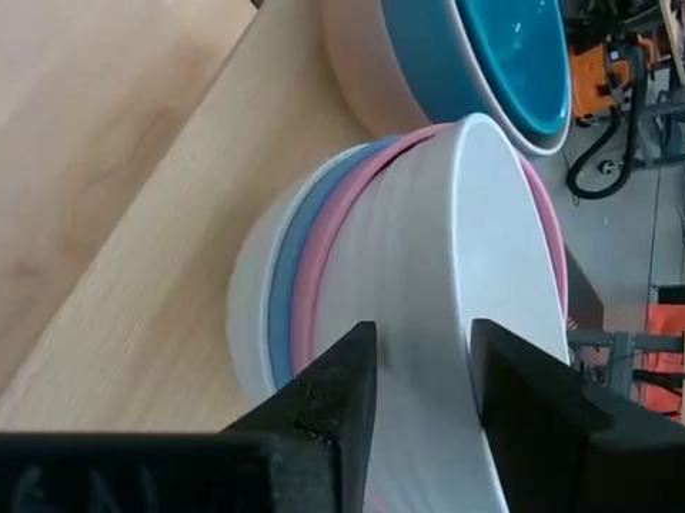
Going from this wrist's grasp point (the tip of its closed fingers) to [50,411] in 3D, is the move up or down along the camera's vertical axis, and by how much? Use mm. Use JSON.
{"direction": "down", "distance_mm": 37}

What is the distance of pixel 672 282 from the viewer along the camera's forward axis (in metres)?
4.908

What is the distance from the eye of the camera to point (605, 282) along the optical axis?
3509mm

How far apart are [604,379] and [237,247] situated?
2.538m

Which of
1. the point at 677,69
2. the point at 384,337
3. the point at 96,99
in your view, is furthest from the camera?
the point at 677,69

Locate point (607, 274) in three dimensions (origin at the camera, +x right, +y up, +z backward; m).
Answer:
(2.126, -0.143, -3.545)

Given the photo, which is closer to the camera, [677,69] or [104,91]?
[104,91]

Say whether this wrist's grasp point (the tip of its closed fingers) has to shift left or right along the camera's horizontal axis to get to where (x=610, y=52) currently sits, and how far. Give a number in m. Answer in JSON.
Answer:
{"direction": "right", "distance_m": 1.552}

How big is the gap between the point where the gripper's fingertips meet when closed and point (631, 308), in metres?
4.660

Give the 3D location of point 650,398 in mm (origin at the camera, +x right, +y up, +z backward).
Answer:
(1864, -861, -2643)

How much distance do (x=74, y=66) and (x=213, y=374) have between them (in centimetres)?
23.8

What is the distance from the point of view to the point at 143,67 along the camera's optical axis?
1.143ft

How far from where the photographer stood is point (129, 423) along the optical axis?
0.624 feet

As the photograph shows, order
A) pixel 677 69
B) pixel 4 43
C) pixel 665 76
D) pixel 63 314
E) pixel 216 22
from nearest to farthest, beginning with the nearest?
pixel 63 314 → pixel 4 43 → pixel 216 22 → pixel 677 69 → pixel 665 76

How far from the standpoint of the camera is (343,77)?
25.7 cm

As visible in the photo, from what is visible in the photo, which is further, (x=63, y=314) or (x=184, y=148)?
(x=184, y=148)

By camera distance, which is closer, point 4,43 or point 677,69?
point 4,43

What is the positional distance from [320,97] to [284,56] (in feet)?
0.097

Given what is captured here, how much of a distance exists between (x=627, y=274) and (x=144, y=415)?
457.3cm

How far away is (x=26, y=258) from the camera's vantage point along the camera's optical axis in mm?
294

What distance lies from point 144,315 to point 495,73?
7.34 inches

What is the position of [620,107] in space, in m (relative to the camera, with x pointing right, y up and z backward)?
(1.848, 0.994, -2.934)

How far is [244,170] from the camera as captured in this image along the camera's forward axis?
0.764 feet

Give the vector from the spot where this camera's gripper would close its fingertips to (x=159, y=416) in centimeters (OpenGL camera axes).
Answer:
(-9.5, -4.8, -9.0)

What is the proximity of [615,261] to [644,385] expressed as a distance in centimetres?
146.0

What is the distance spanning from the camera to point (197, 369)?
0.211 meters

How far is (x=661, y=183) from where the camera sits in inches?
193.22
